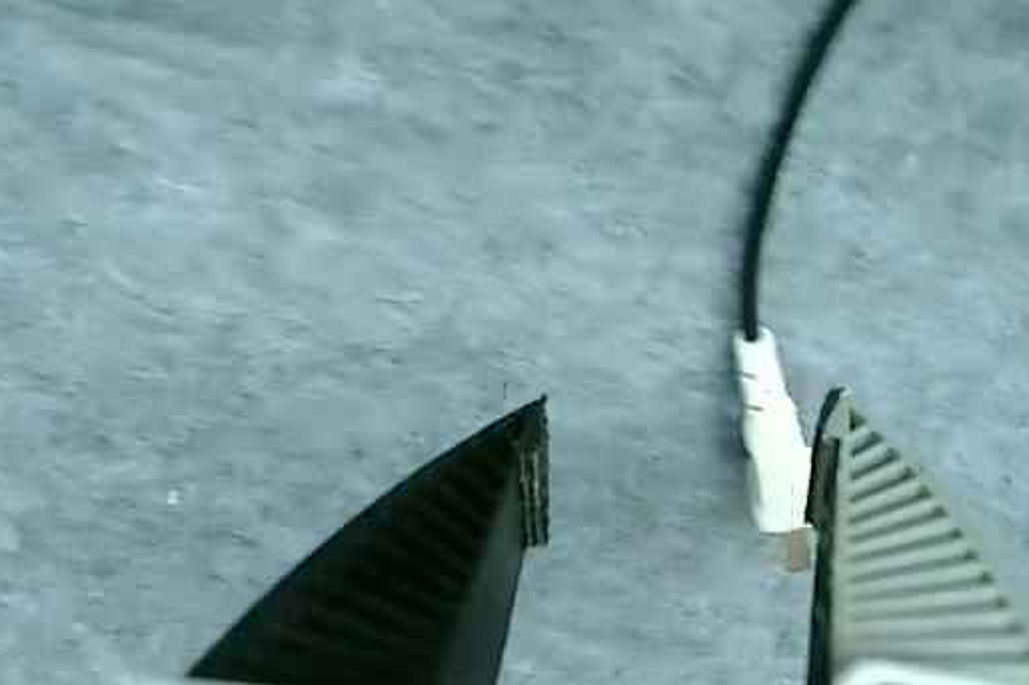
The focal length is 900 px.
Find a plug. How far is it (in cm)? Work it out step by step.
Pixel: (770, 450)
Opposite edges: (763, 328), (786, 534)
Span in pixels = √((786 - 763)² + (534 - 328)²) = 207 px
Physical span ≈ 4.2 cm
Distance = focal length × physical span / span in pixels = 900 × 4.2 / 207 = 18.3 cm
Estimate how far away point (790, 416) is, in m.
0.18
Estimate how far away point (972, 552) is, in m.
0.10
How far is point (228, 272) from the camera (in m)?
0.17
